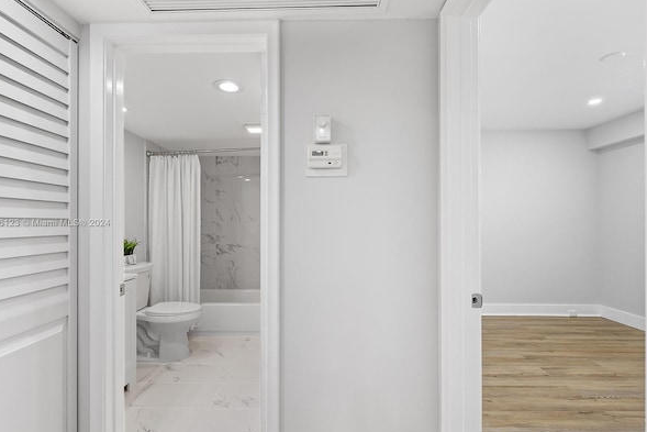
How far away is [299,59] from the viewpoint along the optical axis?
5.68ft

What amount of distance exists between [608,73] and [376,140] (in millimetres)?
2762

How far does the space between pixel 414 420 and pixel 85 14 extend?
2.20 m

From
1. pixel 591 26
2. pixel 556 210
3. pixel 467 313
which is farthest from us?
pixel 556 210

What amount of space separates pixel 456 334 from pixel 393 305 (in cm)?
28

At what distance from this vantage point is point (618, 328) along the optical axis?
15.1 feet

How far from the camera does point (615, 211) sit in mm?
4914

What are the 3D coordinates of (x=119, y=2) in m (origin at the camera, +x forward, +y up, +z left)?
(1.57, 0.84, 0.80)

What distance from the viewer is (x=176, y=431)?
2284 mm

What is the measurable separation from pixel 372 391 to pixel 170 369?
7.24 feet

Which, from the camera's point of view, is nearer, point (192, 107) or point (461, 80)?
point (461, 80)

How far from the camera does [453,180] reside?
5.27ft

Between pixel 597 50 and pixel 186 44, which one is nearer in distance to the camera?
pixel 186 44

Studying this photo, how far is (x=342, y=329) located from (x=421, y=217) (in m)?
0.60

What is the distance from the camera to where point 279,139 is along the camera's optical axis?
171 centimetres

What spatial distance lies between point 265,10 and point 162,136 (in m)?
3.10

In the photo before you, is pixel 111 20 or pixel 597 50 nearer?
pixel 111 20

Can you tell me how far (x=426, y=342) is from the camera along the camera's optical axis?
172cm

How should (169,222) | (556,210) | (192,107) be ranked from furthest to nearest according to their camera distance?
(556,210)
(169,222)
(192,107)

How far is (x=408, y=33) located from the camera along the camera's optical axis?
1.73 m

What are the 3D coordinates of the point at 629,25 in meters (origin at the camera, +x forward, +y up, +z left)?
(2.47, 1.16, -1.88)

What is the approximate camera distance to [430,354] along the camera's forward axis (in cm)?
171

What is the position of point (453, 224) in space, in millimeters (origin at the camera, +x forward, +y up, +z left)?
(1598, -36, -520)
